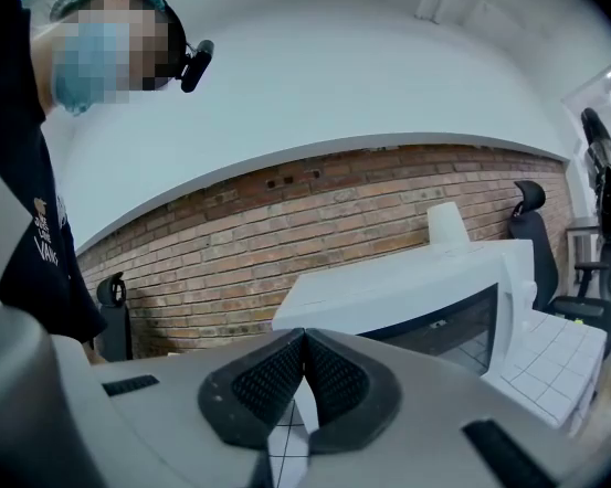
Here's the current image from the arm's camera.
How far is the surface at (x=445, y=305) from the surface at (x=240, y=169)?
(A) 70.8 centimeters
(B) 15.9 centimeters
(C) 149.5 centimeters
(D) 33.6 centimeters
(A) 70.8 centimeters
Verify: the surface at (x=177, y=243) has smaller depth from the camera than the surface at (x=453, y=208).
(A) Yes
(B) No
(B) No
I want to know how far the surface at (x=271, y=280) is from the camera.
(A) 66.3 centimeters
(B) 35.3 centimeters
(A) 66.3 centimeters
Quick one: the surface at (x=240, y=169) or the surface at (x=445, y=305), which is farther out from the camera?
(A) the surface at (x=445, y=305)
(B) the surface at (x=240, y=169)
(B) the surface at (x=240, y=169)
